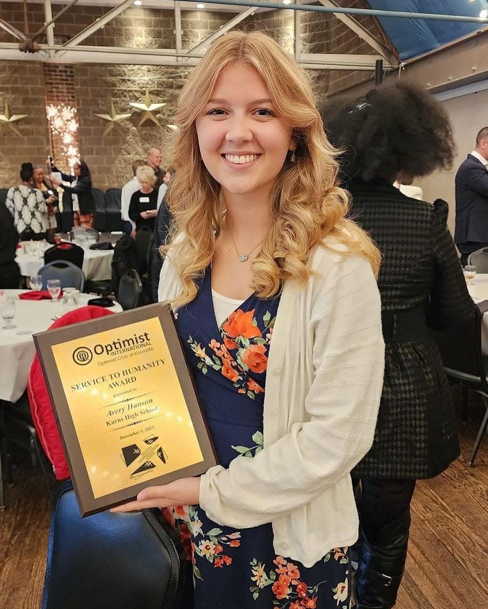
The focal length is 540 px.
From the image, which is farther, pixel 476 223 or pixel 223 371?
pixel 476 223

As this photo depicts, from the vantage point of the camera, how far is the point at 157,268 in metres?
3.20

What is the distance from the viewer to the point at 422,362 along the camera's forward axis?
178 centimetres

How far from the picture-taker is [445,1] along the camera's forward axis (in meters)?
6.88

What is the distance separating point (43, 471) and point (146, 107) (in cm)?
1013

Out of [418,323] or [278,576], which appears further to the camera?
[418,323]

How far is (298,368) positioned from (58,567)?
0.63m

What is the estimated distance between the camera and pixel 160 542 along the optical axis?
3.33 feet

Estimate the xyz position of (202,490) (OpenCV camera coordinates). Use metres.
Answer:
(-0.08, 0.34, 1.00)

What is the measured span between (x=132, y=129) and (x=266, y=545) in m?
11.5

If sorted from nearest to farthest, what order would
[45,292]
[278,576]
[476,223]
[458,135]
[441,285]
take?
[278,576]
[441,285]
[45,292]
[476,223]
[458,135]

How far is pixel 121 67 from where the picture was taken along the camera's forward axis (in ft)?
36.5

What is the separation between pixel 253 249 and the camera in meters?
1.12

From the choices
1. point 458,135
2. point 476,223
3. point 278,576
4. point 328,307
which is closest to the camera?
point 328,307

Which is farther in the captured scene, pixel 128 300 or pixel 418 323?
pixel 128 300

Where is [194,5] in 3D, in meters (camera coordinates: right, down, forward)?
(-0.97, -5.86, 10.60)

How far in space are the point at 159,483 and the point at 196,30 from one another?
1173cm

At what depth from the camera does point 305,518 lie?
3.41 ft

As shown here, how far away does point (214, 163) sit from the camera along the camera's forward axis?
103 centimetres

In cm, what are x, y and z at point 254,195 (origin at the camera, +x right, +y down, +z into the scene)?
(2, -22, 110)

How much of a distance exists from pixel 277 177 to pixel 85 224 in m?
10.4

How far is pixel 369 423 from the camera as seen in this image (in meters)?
0.96

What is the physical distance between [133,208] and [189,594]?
5949mm
